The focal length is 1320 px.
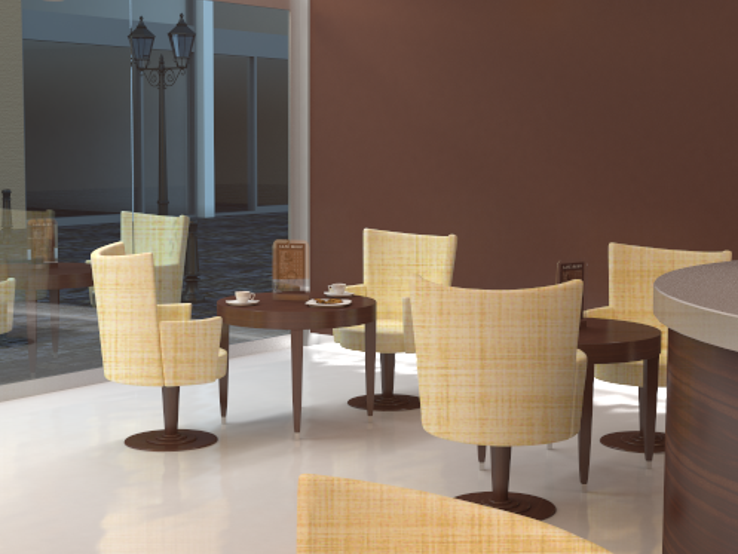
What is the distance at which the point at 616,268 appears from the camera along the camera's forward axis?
7.08 m

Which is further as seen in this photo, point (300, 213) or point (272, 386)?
point (300, 213)

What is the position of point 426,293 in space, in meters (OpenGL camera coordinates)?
(0.23, -0.07, -5.32)

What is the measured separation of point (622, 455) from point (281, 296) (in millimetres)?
2048

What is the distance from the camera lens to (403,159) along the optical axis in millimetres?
9304

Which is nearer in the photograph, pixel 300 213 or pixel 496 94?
pixel 496 94

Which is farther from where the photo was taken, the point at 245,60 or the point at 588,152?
the point at 245,60

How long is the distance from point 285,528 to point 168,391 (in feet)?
5.47

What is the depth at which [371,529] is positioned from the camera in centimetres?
220

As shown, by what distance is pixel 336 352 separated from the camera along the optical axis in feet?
31.7

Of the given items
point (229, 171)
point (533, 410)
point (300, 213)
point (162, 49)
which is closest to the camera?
point (533, 410)

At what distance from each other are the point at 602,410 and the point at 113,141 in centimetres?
349

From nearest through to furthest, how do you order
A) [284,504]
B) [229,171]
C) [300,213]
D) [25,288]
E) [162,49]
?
[284,504]
[25,288]
[162,49]
[229,171]
[300,213]

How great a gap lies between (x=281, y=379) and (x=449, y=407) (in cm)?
339

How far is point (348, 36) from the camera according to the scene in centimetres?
952

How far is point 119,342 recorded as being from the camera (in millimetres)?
6546

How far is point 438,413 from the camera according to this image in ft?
17.7

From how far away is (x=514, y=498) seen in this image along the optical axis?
5.73 meters

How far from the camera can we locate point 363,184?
9.55 meters

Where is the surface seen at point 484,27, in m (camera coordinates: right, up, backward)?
(0.78, 1.67, -8.78)

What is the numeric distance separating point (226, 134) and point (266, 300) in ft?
7.61

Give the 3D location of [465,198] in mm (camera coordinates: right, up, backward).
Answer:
(661, 539, -8991)

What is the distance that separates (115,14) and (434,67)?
2.19m
